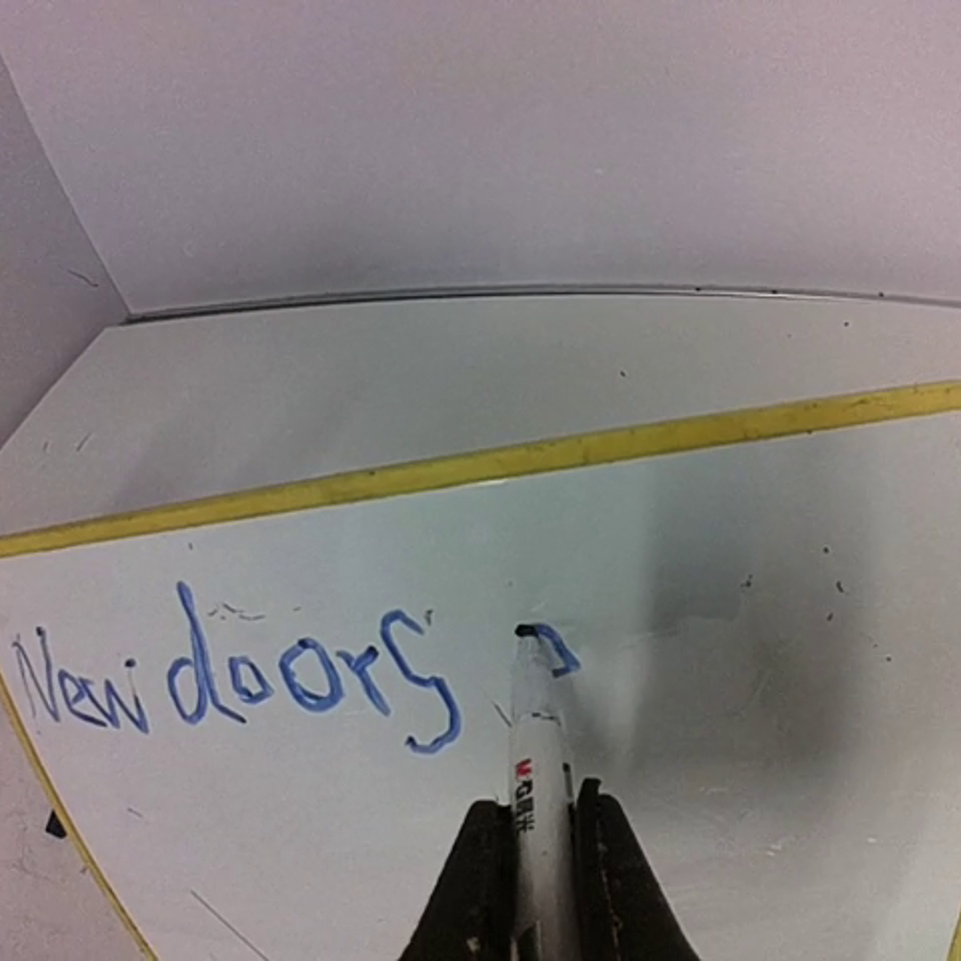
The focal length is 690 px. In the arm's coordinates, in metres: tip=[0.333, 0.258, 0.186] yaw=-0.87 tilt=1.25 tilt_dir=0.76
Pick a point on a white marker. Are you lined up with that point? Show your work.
White marker: pixel (539, 761)
Going straight down, the gripper lands at: (637, 953)
Error right in the image ≈ -0.001 m
Error up in the image ≈ 0.011 m
Image right, in the arm's axes = (cos(yaw), sin(yaw)) = (cos(-0.87), sin(-0.87)) = (0.645, -0.764)
Image up, in the arm's axes = (-sin(yaw), cos(yaw)) = (0.764, 0.645)
Move = error right × image right + error up × image up = -0.001 × (0.645, -0.764) + 0.011 × (0.764, 0.645) = (0.008, 0.008) m
New position = tip + move = (0.333, 0.258) + (0.008, 0.008) = (0.341, 0.266) m
Distance to move = √(0.008² + 0.008²) = 0.011 m
Lined up (within 0.02 m)? 0.011 < 0.02, so yes
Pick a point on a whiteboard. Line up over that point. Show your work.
Whiteboard: pixel (783, 609)
Going straight down, the gripper lands at: (637, 953)
Error right in the image ≈ 0.046 m
Error up in the image ≈ 0.046 m
Image right, in the arm's axes = (cos(yaw), sin(yaw)) = (cos(-0.87), sin(-0.87)) = (0.645, -0.764)
Image up, in the arm's axes = (-sin(yaw), cos(yaw)) = (0.764, 0.645)
Move = error right × image right + error up × image up = 0.046 × (0.645, -0.764) + 0.046 × (0.764, 0.645) = (0.065, -0.005) m
New position = tip + move = (0.333, 0.258) + (0.065, -0.005) = (0.398, 0.253) m
Distance to move = √(0.065² + (-0.005)²) = 0.065 m
Lined up to begin with (within 0.02 m)? 0.065 ≥ 0.02, so no
